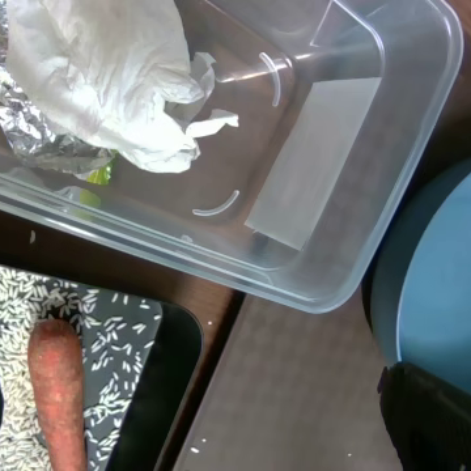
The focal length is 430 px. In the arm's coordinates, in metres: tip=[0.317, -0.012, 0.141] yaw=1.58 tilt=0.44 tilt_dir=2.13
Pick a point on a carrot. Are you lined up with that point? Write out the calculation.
Carrot: pixel (55, 348)
Spot straight below the gripper: (83, 238)
Error right in the image ≈ -0.020 m
Error up in the image ≈ -0.049 m
Image right, in the arm's axes = (cos(yaw), sin(yaw)) = (cos(1.58), sin(1.58)) = (-0.009, 1.000)
Image up, in the arm's axes = (-sin(yaw), cos(yaw)) = (-1.000, -0.009)
Move = error right * image right + error up * image up = -0.020 * (-0.009, 1.000) + (-0.049) * (-1.000, -0.009) = (0.049, -0.020) m
Target = tip + move = (0.317, -0.012) + (0.049, -0.020) = (0.366, -0.032) m
Distance to move = sqrt(0.049^2 + (-0.020)^2) = 0.053 m
Lined up (within 0.02 m)? 0.053 >= 0.02, so no
